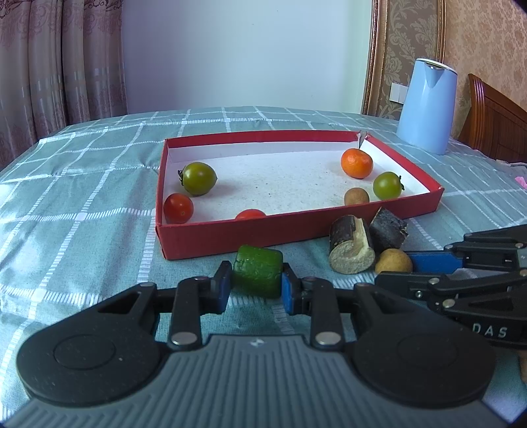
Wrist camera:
how far the blue kettle at x=427, y=115 from the brown fruit at x=355, y=195 Answer: Approx. 43.7 cm
Which is at less depth: the blue kettle or the brown fruit at x=355, y=195? Answer: The brown fruit
Estimate how far from the lens the green checked cloth is. Answer: Approx. 22.9 cm
What is the Euclidean distance between the green tomato at x=198, y=177 and the green checked cloth at x=77, y=200? Answer: Approx. 15.2 cm
For a 2 cm opening, is the green tomato at x=198, y=177 narrow enough? (Y/N) Answer: N
How far from the camera would you say the green tomato at x=198, y=177 is? Answer: Approx. 23.3 cm
